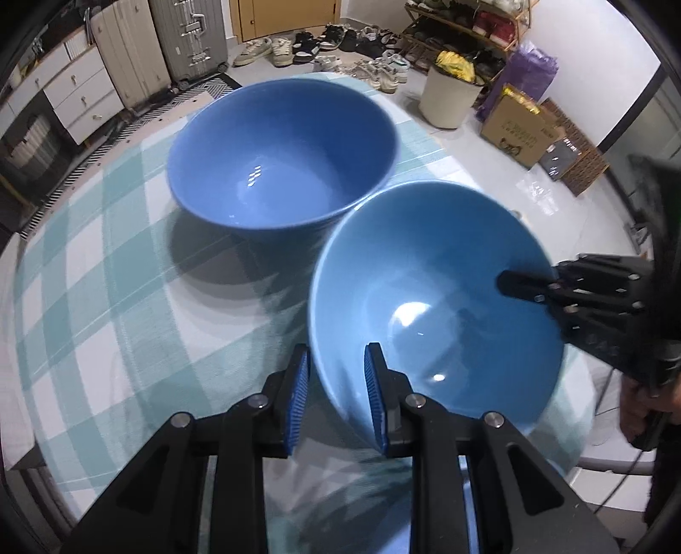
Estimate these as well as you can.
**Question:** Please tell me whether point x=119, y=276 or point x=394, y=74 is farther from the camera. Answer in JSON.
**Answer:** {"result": "point x=394, y=74"}

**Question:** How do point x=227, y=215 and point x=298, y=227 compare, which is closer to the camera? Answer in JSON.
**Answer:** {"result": "point x=298, y=227"}

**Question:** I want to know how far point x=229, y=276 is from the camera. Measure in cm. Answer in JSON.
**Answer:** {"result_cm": 20.8}

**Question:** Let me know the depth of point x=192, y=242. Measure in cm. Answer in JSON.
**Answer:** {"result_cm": 21.5}

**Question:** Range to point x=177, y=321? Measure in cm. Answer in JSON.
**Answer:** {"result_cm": 19.1}

